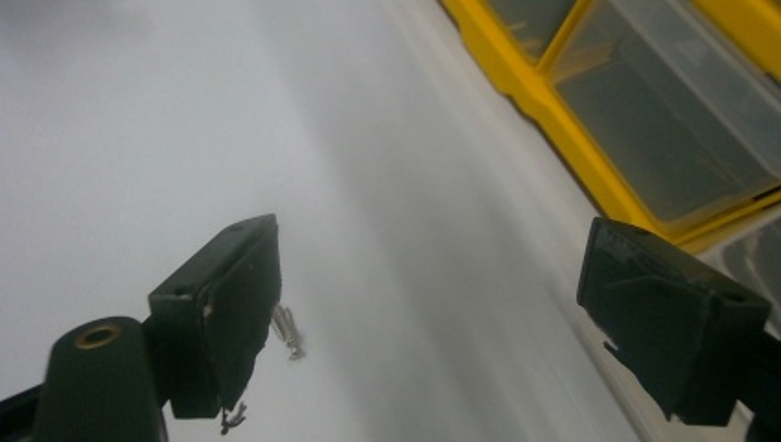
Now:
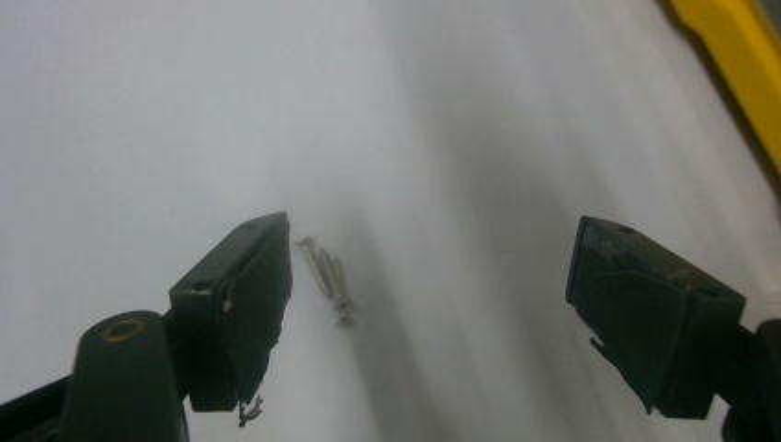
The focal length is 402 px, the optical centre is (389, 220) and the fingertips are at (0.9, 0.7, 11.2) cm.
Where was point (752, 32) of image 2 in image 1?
[564, 120]
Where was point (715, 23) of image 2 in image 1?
[543, 114]
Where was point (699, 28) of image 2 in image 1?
[535, 117]
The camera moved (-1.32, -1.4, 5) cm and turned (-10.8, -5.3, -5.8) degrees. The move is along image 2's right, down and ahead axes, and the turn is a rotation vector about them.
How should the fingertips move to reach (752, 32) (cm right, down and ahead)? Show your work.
Same point in image 1: (564, 120)
Lens distortion: small
Without the rotation = (564, 120) rotated by (10.8, 5.3, 5.8) degrees = (638, 50)
Disparity in x = 638 - 752 = -114 px
Pixels from centre = 638 - 389 = 249 px
Depth = (focal length * move right - pixels from centre * move ahead) / disparity = (402 * (-1.32) - 249 * 5) / (-114) = (-530.64 - 1245) / (-114) = -1775.64 / (-114) = 15.6 cm
Right of the camera = (x - centre x) * depth / focal length = (752 - 389) * 15.6 / 402 = 14.1 cm
Down from the camera = (y - centre y) * depth / focal length = (32 - 220) * 15.6 / 402 = -7.3 cm
From the fingertips = (right, down, depth) - fingertips = (14.1, -7.3, 15.6) - (0.9, 0.7, 11.2) = (13.2, -8.0, 4.4) cm
Between the fingers? no
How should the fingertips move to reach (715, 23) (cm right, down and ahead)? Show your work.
Same point in image 1: (543, 114)
Lens distortion: small
Without the rotation = (543, 114) rotated by (10.8, 5.3, 5.8) degrees = (615, 41)
Disparity in x = 615 - 715 = -100 px
Pixels from centre = 615 - 389 = 226 px
Depth = (focal length * move right - pixels from centre * move ahead) / disparity = (402 * (-1.32) - 226 * 5) / (-100) = (-530.64 - 1130) / (-100) = -1660.64 / (-100) = 16.6 cm
Right of the camera: about 13.6 cm
Down from the camera: about -8.2 cm
From the fingertips = (right, down, depth) - fingertips = (13.6, -8.2, 16.6) - (0.9, 0.7, 11.2) = (12.7, -8.9, 5.4) cm
Between the fingers? no
